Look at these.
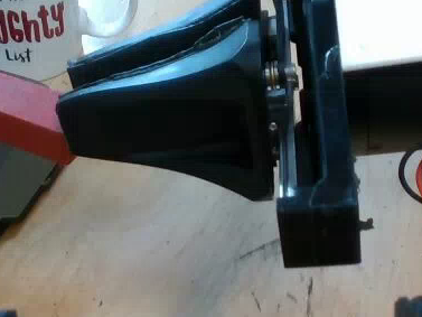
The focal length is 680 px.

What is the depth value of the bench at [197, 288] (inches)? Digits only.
14.6

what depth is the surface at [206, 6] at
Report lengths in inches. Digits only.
9.4

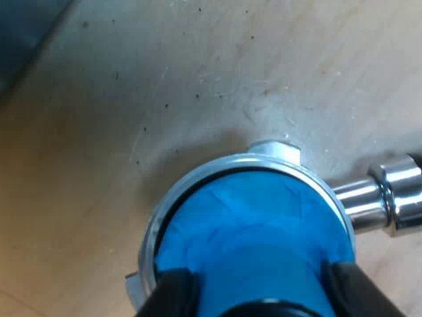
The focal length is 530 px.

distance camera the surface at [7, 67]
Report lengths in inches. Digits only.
5.9

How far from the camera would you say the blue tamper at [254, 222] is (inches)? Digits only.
4.8

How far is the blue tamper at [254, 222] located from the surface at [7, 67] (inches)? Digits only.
3.1

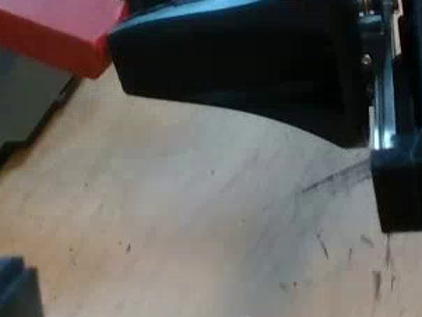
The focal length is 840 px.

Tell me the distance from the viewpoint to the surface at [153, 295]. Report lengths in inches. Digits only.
14.0

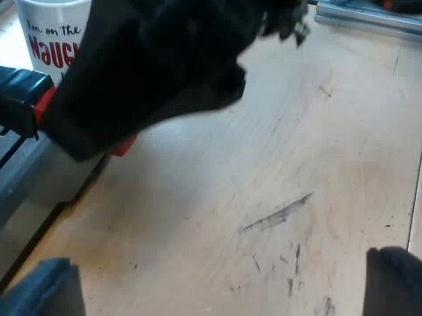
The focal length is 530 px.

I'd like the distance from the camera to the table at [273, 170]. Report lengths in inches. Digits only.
17.3

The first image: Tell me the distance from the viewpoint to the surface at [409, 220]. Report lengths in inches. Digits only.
16.4

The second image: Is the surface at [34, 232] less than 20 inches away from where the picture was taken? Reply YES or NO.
YES

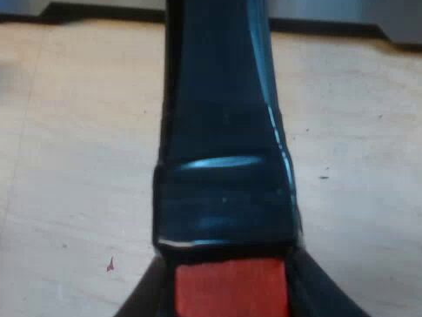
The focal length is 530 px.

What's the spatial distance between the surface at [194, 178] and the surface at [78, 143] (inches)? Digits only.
7.1

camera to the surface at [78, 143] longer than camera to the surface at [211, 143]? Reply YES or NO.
YES

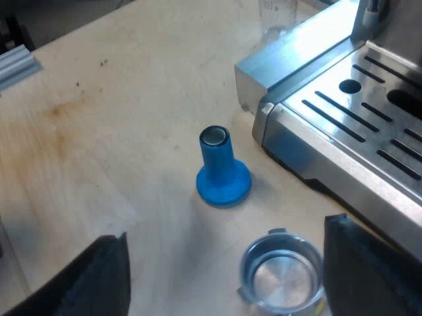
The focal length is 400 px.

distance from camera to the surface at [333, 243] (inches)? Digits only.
4.2

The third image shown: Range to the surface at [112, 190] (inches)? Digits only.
15.4

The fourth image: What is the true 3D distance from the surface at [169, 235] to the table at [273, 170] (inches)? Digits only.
4.2

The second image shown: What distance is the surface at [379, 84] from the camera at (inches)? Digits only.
7.4

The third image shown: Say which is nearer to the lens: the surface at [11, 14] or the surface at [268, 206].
surface at [11, 14]

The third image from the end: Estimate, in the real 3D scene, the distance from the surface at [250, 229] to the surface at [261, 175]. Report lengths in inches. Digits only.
2.2

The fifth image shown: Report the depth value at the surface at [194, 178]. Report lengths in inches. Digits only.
3.5

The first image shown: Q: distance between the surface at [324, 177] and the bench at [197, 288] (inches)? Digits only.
8.7

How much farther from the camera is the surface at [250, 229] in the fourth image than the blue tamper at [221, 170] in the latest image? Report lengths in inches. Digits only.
2.3

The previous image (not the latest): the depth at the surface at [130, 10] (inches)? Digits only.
10.2

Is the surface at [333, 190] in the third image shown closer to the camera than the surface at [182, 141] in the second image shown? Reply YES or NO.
NO

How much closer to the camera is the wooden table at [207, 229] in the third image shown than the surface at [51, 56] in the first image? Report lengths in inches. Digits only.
4.1

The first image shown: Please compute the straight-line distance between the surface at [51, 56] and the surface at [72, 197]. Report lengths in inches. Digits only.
4.7

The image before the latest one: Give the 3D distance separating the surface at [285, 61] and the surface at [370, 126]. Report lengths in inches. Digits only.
2.1

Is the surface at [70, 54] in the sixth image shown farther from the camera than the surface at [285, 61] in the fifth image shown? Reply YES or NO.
YES

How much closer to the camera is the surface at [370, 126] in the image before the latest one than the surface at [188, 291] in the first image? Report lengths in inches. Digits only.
4.7

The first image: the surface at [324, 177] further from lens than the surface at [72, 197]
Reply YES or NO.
NO

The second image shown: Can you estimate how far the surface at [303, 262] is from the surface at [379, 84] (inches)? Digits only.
4.1

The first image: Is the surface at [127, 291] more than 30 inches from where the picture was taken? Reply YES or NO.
NO

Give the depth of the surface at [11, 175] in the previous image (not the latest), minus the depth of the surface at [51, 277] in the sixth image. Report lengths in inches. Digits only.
-3.4

